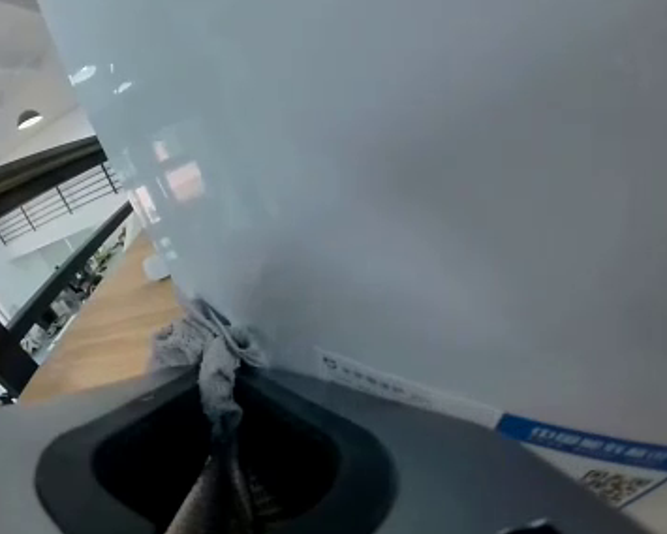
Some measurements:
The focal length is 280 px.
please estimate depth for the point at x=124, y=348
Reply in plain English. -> Looks like 24 cm.
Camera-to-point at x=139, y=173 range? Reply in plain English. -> 8 cm, roughly.
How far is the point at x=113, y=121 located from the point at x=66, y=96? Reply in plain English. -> That's roughly 608 cm.
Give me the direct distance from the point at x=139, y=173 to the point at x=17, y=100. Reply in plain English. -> Straight line: 647 cm.
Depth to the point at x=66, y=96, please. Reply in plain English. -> Its depth is about 297 cm.
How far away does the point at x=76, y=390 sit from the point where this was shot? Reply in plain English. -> 20 cm or so.
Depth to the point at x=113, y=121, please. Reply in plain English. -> About 8 cm from the camera.
